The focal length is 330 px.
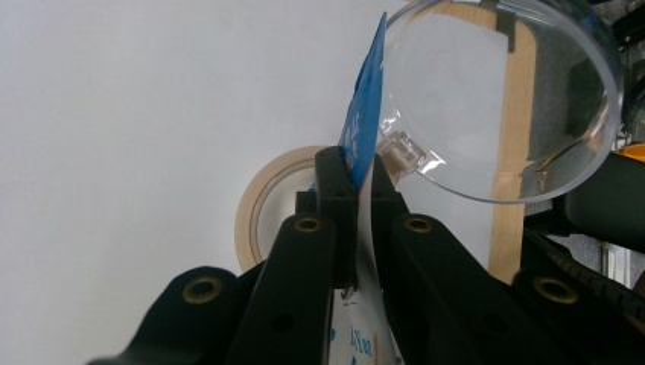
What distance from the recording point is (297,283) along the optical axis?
6.0cm

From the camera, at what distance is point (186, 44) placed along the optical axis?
24.7 cm

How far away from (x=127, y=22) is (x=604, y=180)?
1.520 ft

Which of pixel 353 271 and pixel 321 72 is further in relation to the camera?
pixel 321 72

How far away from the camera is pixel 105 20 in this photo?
239mm

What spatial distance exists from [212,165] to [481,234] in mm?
219

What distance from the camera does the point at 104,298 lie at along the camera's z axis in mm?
210

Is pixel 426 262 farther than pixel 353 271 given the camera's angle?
No

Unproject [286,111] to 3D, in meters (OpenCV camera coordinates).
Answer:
(-0.027, -0.054, 0.253)

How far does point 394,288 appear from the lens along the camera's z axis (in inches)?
2.98

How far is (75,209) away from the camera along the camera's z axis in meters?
0.216

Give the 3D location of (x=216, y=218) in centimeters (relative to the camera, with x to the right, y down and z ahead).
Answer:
(-7.4, 2.5, 23.1)

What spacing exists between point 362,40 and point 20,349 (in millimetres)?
317

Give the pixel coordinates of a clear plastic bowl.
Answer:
(486,98)

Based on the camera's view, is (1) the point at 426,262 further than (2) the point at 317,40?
No

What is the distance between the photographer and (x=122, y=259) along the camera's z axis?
0.708 feet

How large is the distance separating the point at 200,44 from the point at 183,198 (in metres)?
0.117

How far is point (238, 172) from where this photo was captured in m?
0.239
